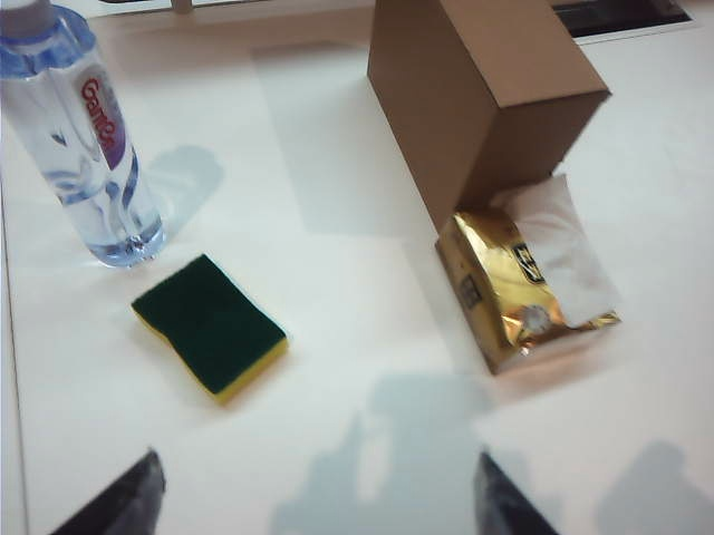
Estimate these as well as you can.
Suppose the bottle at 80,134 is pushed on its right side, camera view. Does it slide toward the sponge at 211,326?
no
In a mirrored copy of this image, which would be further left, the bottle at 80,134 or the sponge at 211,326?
the sponge
